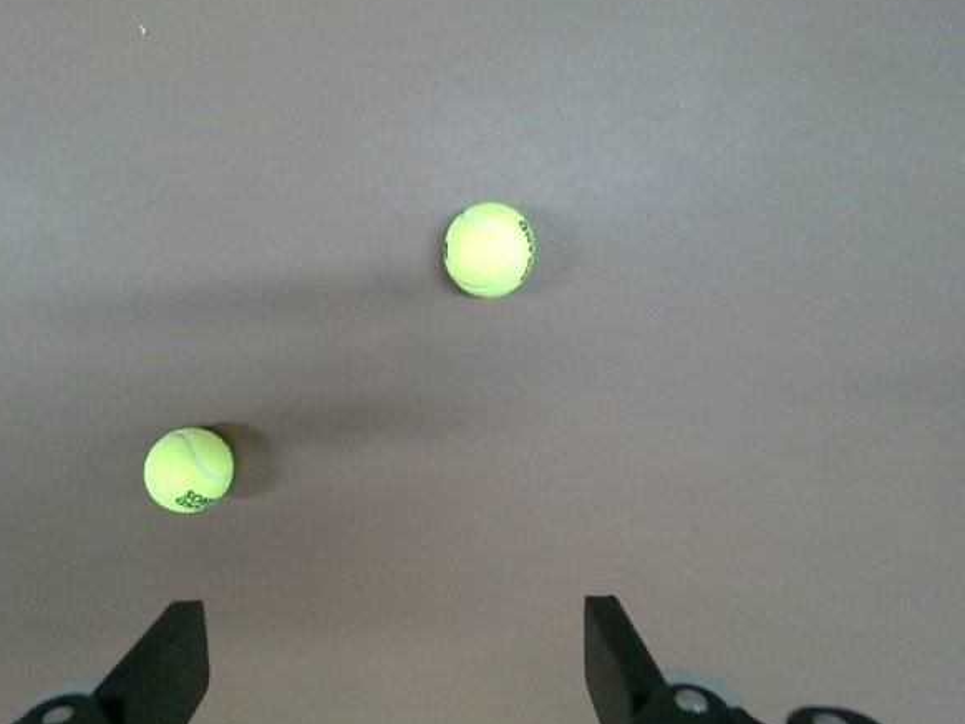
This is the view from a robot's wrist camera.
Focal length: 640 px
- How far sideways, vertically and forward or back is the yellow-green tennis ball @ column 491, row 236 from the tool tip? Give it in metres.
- 0.051 metres right, 0.123 metres up, 0.297 metres forward
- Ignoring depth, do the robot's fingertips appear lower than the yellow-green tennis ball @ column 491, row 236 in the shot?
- yes
